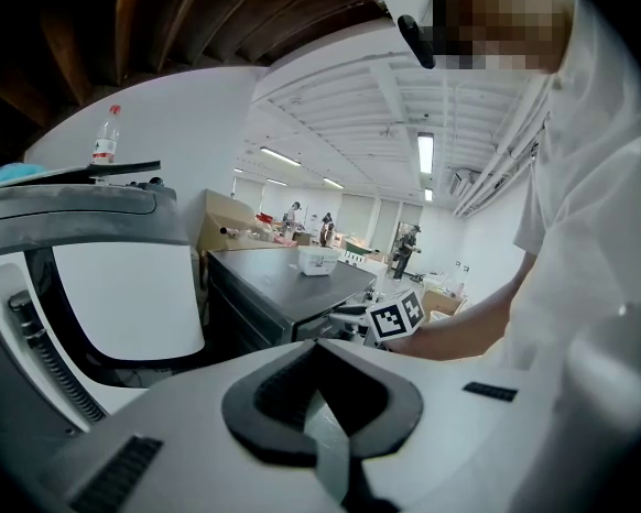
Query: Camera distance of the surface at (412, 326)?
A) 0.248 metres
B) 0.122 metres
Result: A)
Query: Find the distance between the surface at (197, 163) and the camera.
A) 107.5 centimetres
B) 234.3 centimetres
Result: A)
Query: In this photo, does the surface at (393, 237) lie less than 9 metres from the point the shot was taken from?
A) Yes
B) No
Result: A)
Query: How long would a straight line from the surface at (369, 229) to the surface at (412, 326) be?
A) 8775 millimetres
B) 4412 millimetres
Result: B)
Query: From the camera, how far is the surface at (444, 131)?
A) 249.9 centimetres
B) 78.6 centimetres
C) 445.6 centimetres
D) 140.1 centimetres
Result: D)
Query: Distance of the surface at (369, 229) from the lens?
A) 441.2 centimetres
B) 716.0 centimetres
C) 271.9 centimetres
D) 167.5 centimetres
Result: A)
